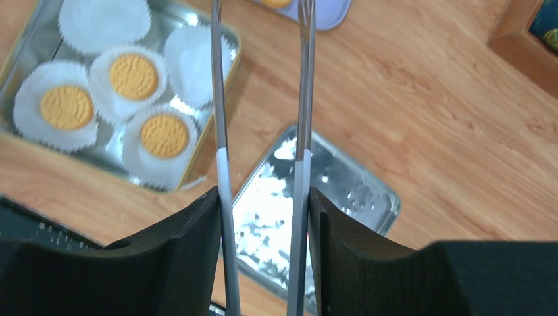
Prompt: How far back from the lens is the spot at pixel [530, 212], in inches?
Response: 16.2

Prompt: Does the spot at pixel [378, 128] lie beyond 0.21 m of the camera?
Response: Yes.

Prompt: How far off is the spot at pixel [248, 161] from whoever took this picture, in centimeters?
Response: 34.2

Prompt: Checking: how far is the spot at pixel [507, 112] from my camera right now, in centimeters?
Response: 40.1

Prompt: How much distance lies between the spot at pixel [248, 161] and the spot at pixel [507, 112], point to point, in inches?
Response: 14.8

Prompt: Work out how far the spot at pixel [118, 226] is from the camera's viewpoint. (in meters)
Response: 0.320

